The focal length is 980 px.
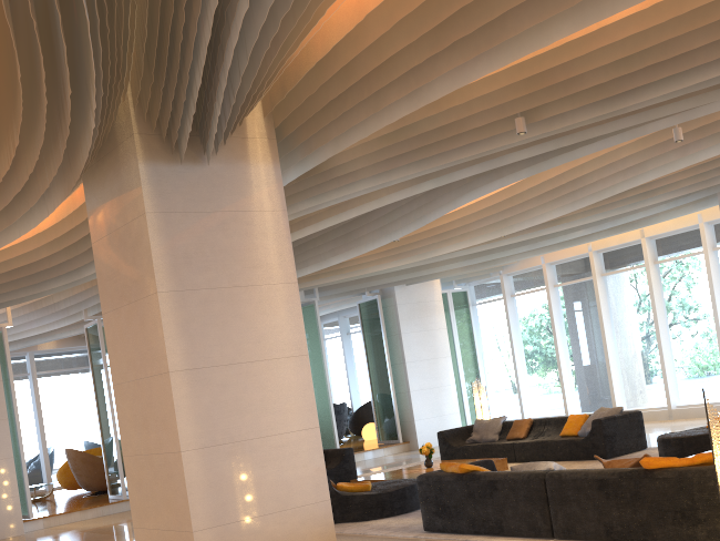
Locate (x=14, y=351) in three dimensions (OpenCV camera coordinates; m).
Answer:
(-7.93, 1.92, 23.65)

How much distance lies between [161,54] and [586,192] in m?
7.52

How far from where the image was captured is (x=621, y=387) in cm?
1924

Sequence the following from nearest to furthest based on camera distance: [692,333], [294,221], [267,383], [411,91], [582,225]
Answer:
[411,91] → [267,383] → [294,221] → [582,225] → [692,333]

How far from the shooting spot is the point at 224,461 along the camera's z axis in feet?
25.8

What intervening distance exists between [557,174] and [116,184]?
618 centimetres

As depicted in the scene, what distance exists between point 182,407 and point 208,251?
4.21ft

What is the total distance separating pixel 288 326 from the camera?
8410 millimetres

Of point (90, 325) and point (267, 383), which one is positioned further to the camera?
point (90, 325)

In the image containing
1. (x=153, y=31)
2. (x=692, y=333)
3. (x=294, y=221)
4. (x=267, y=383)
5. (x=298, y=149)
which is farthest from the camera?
(x=692, y=333)

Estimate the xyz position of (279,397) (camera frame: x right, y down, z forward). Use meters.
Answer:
(-0.67, 1.06, 8.25)

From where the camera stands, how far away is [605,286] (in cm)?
1949

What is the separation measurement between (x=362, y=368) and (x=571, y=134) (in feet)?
59.8

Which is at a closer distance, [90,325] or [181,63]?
[181,63]

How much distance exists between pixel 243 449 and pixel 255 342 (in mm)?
887

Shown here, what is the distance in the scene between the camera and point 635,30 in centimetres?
731

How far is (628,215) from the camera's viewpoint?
15532 mm

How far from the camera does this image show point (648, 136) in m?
11.1

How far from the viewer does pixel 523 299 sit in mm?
21519

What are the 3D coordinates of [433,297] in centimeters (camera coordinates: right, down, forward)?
(161, 59, 2151)

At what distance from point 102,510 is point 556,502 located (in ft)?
36.9

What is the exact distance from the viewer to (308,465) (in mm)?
8273

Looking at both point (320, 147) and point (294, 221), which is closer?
point (320, 147)
